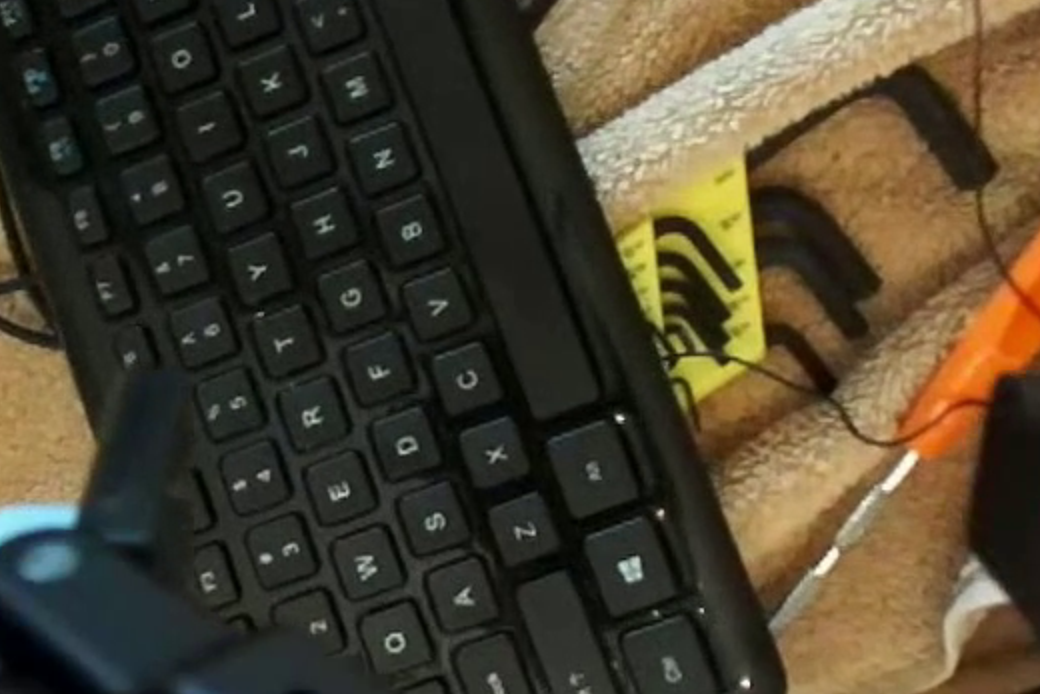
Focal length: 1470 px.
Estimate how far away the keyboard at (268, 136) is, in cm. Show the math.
Real size: about 13.6 cm
Edges: (25, 234), (530, 32)
Apparent size = sqrt((530 - 25)^2 + (234 - 32)^2) = 544 px
Depth = focal length * real size / apparent size = 1470 * 13.6 / 544 = 36.8 cm
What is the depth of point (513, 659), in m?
0.341
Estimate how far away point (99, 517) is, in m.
0.125
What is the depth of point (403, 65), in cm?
35.7
